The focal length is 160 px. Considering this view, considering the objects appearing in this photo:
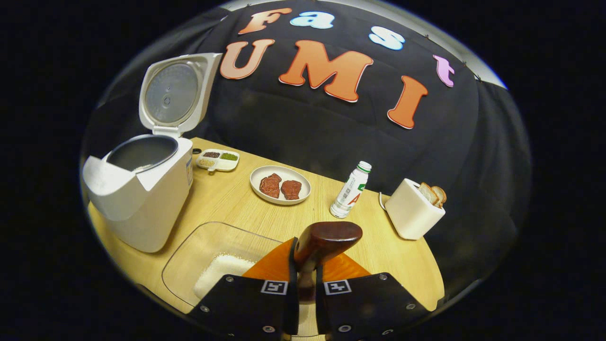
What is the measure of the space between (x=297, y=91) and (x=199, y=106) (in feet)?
1.512

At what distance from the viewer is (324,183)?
61.6 centimetres

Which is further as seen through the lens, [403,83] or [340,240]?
[403,83]

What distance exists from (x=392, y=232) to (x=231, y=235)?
0.468 m

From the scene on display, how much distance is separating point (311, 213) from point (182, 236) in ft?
1.130

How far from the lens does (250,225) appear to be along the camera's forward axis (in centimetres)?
31.7

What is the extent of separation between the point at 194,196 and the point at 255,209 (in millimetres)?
179

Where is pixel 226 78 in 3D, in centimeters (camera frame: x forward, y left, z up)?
(54.6, 39.0, 54.0)

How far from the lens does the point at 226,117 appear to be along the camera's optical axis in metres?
0.653

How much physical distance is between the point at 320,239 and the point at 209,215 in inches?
13.15

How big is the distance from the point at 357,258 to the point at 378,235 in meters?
0.137

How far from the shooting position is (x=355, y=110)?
58.3 cm

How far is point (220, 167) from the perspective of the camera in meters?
0.487

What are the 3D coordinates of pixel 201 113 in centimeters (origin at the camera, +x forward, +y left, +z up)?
(25.2, 22.2, 14.9)

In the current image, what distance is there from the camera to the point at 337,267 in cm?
8.6

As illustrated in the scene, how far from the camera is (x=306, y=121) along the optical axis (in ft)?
2.092

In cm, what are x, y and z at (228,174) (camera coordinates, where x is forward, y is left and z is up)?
(48.1, 25.8, -0.6)

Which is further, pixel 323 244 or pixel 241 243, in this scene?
pixel 241 243

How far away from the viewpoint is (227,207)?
343mm

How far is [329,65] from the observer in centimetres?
49.1

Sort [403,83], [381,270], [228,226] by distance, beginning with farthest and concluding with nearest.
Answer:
1. [403,83]
2. [381,270]
3. [228,226]

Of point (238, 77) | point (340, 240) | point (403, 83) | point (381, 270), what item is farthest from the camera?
point (238, 77)

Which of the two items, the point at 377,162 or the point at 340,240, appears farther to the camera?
the point at 377,162
